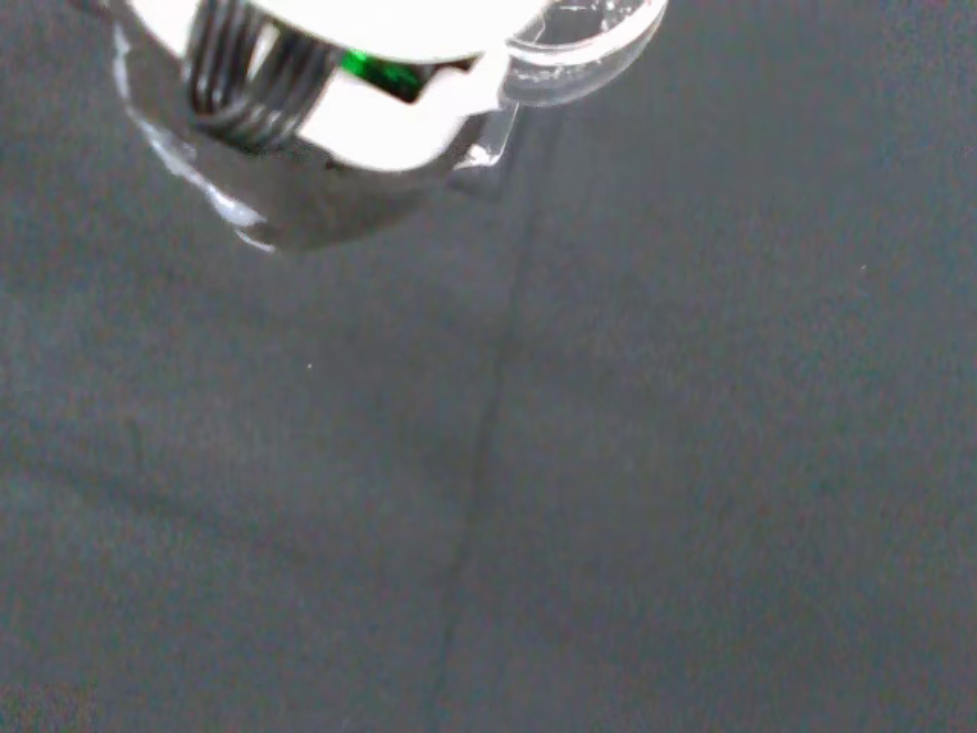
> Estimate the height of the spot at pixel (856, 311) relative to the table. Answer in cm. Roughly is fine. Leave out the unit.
0
